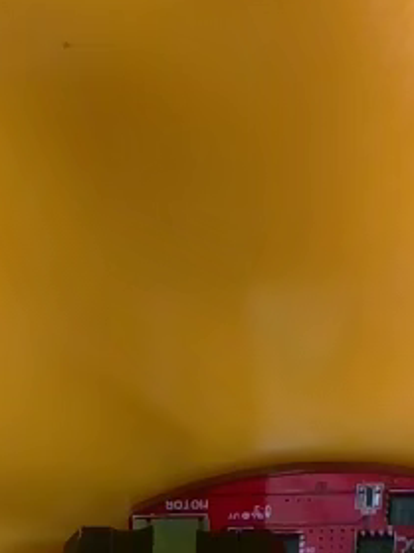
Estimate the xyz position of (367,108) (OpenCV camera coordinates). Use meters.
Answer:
(0.016, -0.017, 0.079)

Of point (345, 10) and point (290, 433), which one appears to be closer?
point (345, 10)

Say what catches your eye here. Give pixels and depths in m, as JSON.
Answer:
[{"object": "board", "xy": [381, 528], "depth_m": 0.115}]

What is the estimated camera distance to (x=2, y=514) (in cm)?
11.2

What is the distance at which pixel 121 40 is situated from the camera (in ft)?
0.24

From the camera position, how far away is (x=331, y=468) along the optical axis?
0.11 meters

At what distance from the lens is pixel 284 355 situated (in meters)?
0.10

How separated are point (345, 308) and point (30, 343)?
0.04m

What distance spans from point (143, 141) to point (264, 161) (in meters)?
0.01

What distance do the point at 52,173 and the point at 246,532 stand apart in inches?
2.16

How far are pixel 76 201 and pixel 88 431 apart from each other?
3.5 centimetres

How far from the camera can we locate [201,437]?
0.11 metres

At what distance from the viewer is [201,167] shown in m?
0.08

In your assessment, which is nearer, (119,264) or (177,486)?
(119,264)

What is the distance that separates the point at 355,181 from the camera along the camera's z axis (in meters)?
0.08

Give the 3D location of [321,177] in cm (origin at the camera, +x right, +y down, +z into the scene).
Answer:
(1.2, -1.1, 8.3)

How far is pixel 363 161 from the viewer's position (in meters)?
0.08
